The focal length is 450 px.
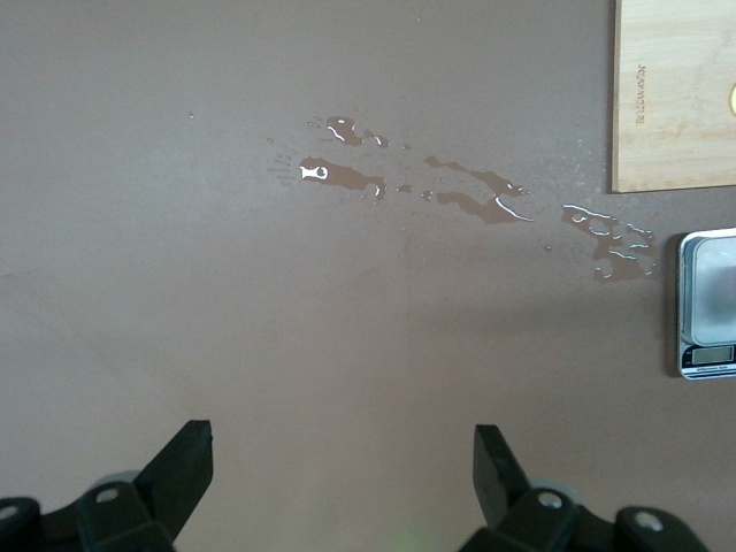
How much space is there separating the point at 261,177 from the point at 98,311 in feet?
0.991

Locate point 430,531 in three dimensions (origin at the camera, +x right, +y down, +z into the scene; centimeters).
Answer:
(9.0, 38.4, 67.8)

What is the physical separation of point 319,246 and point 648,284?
45.4cm

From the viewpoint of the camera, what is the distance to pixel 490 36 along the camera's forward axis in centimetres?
55.8

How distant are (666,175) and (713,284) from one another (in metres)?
0.153

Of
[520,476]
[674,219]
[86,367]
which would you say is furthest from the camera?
[86,367]

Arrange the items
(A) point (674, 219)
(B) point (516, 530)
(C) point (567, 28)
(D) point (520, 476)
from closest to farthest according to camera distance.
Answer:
(B) point (516, 530), (D) point (520, 476), (C) point (567, 28), (A) point (674, 219)

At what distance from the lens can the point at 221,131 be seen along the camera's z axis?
58.1cm

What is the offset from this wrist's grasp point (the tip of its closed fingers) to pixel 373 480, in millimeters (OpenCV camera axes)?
(13, 236, 500)

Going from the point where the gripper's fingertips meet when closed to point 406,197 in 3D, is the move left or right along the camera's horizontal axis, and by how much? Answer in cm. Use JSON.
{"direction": "right", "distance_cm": 5.7}

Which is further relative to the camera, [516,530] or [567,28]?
[567,28]

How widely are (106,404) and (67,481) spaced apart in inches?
5.71

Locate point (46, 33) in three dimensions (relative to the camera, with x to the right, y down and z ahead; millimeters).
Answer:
(-413, -314, 563)

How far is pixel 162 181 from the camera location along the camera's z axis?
23.35 inches

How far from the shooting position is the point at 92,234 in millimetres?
607

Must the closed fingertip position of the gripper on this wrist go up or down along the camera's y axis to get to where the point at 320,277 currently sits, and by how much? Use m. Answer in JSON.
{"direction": "up", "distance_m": 0.067}

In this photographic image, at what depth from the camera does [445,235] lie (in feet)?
1.971

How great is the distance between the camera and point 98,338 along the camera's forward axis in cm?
63.3

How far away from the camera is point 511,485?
11.4 centimetres

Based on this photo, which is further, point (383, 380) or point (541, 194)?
point (383, 380)

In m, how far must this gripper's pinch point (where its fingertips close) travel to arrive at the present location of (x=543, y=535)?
0.086

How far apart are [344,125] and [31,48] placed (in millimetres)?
410

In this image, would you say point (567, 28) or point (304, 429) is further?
point (304, 429)

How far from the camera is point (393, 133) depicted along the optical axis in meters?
0.579

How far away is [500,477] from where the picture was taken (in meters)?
0.117

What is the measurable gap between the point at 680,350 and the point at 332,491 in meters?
0.532

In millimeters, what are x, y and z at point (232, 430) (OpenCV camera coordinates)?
(-204, 221, 654)
